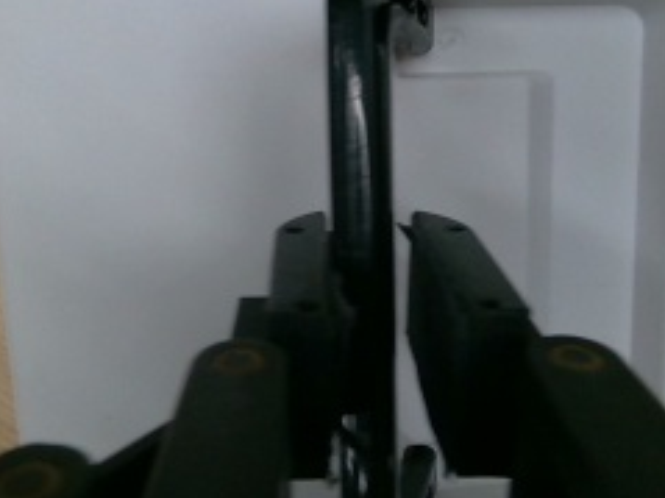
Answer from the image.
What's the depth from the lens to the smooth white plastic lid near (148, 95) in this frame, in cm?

12.2 centimetres

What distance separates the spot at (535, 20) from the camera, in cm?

12.7 centimetres

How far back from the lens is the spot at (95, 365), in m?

0.129 metres

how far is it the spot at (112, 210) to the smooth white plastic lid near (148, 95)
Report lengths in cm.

2.5 centimetres

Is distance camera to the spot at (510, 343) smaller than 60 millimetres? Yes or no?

no

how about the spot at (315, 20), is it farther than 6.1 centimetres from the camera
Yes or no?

yes

